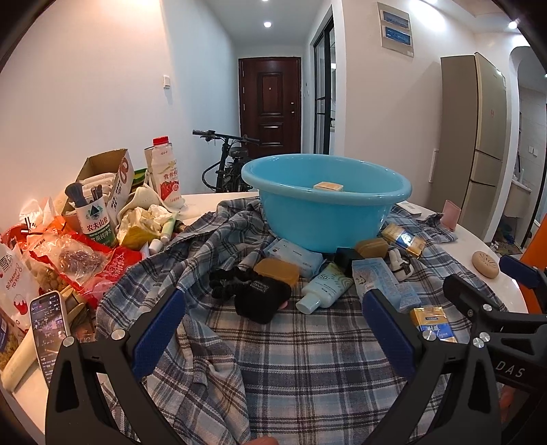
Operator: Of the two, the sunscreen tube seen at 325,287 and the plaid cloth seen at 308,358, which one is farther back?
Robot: The sunscreen tube is further away.
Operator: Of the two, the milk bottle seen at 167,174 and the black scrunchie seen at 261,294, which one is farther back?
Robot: The milk bottle is further away.
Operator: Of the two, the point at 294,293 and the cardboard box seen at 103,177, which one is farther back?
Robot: The cardboard box seen at 103,177 is further away.
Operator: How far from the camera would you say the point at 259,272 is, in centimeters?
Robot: 27.5 centimeters from the camera.
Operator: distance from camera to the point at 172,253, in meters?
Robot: Somewhere near 0.287 meters.
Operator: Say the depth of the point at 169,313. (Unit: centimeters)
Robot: About 8.5 centimeters.
